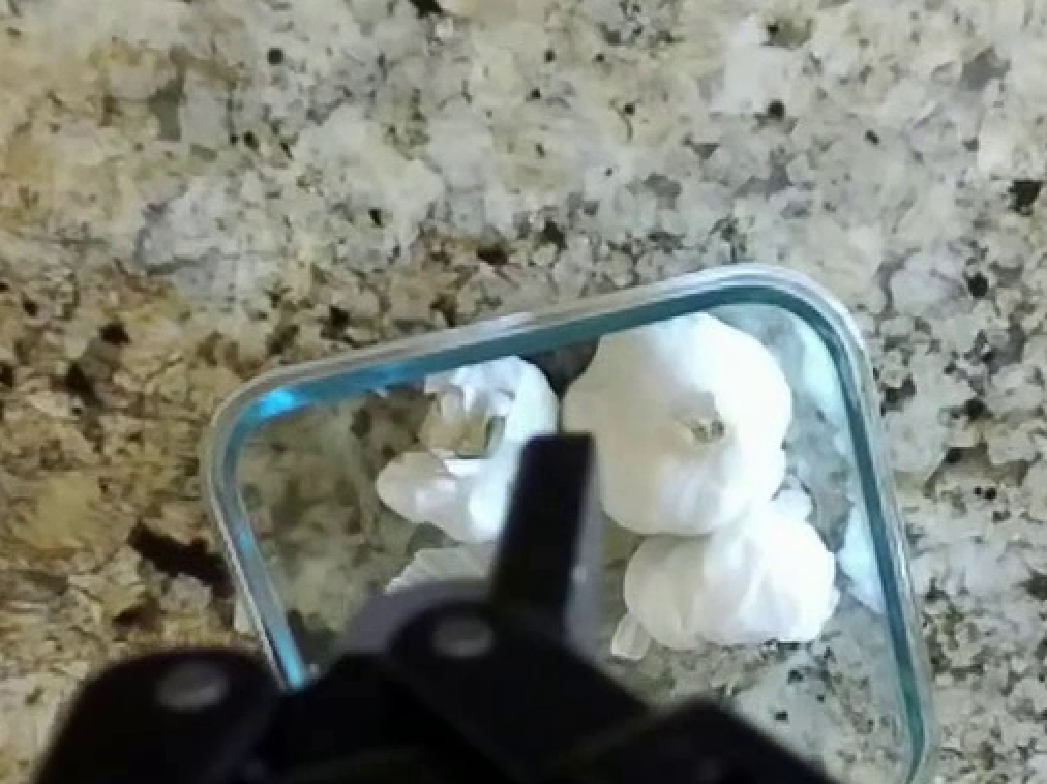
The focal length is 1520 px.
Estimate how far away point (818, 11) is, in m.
0.397
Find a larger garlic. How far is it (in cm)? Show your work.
Position in the image: (729, 586)
Endpoints: (715, 532), (726, 643)
Size in pixels = √((726 − 715)² + (643 − 532)²) = 112 px
Physical size ≈ 3.1 cm
Depth = focal length × physical size / size in pixels = 1520 × 3.1 / 112 = 42.1 cm
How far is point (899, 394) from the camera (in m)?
0.436
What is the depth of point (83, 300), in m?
0.414
